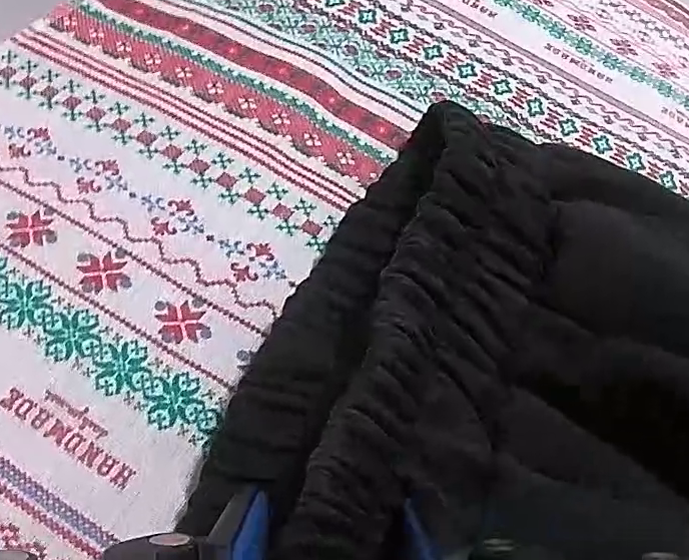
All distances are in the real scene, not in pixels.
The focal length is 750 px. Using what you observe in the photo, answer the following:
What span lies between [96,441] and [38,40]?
173 millimetres

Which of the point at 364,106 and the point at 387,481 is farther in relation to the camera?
the point at 364,106

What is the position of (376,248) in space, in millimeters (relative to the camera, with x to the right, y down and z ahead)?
(9, -9, 206)

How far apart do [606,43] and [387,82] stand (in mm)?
166

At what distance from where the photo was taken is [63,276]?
204mm

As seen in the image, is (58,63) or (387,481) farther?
(58,63)

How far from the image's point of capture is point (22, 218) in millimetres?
212

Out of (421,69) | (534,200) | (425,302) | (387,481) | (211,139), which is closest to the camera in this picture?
(387,481)

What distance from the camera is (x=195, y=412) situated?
0.19 meters

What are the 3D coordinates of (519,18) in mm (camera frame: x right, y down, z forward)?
(94, -143, 376)

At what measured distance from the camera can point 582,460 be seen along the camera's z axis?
0.17 m

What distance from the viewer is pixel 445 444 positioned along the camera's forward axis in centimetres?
15.7

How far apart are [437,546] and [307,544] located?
3.5cm

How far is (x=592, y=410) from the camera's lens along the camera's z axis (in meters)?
0.18

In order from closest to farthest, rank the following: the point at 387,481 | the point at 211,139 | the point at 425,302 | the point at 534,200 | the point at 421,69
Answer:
the point at 387,481 → the point at 425,302 → the point at 534,200 → the point at 211,139 → the point at 421,69

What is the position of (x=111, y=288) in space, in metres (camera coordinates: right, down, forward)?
(-0.067, 0.002, 0.207)

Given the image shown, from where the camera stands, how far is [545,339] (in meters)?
0.19

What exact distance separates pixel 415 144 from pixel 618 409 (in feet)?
0.36

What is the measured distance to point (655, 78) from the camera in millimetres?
381

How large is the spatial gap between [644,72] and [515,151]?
0.20 m

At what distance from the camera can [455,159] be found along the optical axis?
0.22m

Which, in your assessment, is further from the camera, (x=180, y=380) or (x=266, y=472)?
(x=180, y=380)
